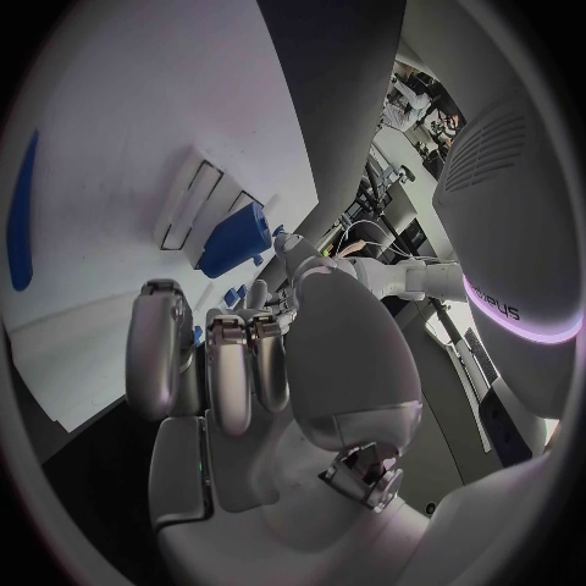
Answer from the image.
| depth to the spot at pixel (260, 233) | 11.3 cm |
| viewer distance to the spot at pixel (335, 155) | 21.9 cm |
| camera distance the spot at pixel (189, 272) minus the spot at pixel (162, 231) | 6.5 cm |
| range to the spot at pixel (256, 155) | 11.0 cm |
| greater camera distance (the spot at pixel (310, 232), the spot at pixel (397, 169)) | the spot at pixel (397, 169) |
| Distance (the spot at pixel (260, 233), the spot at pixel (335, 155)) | 19.8 cm |
